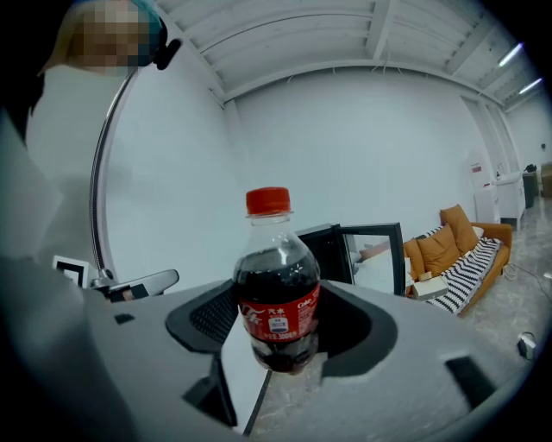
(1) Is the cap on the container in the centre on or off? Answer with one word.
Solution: On
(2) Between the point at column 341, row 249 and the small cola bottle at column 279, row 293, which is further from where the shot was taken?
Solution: point at column 341, row 249
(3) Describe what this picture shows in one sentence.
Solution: A gripper holds a bottle of dark cola with a red cap and red label in a white-walled room, with an orange-brown sofa on the right and a person partly visible at the top left.
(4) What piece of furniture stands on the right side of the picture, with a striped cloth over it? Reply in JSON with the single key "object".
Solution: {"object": "sofa"}
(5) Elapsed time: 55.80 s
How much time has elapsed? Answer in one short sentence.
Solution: The elapsed time is 55.80 s.
